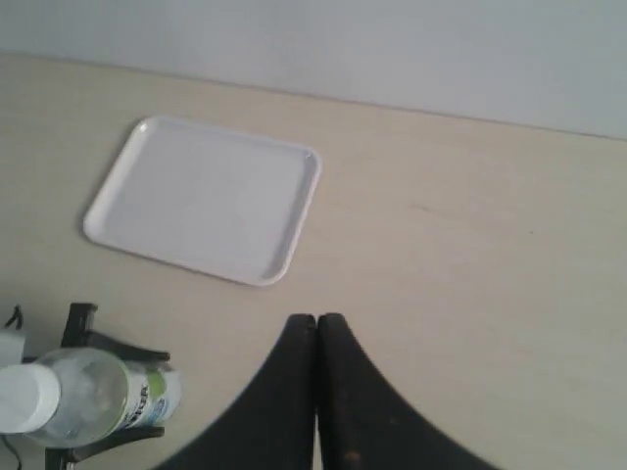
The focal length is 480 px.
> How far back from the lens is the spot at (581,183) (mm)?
The depth of the spot at (581,183) is 576 mm.
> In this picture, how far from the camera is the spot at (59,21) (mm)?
The estimated depth of the spot at (59,21) from the camera is 653 mm.
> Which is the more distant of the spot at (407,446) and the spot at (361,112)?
Looking at the spot at (407,446) and the spot at (361,112), the one further back is the spot at (361,112).
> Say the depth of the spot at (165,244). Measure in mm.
The z-distance from the camera to the spot at (165,244) is 591 mm.
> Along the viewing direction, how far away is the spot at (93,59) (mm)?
The camera depth at the spot at (93,59) is 717 mm.
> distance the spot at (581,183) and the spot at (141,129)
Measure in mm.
The real-world distance between the spot at (581,183) and the spot at (141,129) is approximately 569 mm.
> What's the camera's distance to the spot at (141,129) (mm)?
The spot at (141,129) lies at roughly 673 mm from the camera.
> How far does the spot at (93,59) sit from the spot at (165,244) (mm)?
The distance from the spot at (165,244) to the spot at (93,59) is 326 mm.
